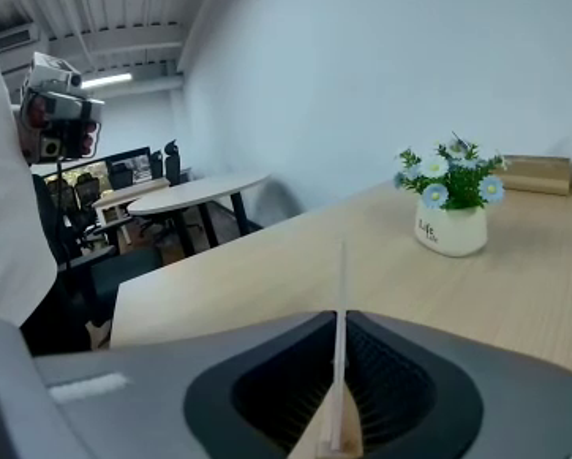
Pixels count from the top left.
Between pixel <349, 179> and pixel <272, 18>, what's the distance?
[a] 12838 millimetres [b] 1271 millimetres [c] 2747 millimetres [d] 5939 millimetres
[b]
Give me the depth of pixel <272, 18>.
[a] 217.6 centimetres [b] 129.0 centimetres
[b]
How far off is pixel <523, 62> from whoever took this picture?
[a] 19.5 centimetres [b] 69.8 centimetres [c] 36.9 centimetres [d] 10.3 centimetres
[c]
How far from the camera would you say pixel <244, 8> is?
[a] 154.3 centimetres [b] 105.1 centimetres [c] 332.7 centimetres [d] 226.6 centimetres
[a]
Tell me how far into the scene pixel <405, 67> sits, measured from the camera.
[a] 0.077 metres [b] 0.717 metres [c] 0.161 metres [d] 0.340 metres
[b]
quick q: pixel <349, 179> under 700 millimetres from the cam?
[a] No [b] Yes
[a]
